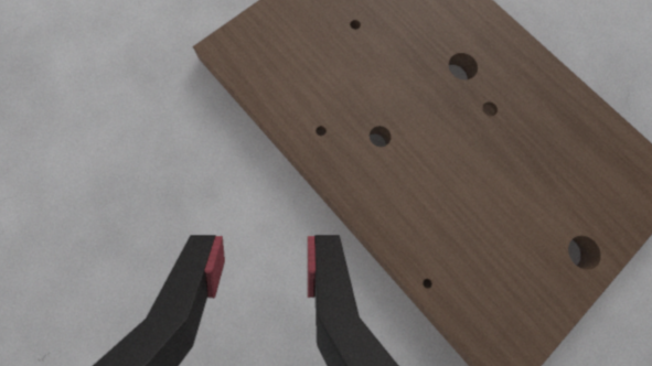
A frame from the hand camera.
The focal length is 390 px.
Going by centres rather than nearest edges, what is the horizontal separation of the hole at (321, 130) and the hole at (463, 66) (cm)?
8.1 centimetres
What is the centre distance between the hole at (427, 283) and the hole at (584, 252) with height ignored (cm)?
7.4 centimetres
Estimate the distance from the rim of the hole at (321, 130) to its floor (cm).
0.6 centimetres
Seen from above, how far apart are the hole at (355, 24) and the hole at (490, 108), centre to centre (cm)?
8.0 centimetres
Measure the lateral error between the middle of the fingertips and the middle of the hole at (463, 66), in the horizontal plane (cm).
12.9 centimetres
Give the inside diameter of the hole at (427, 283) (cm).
0.4 centimetres
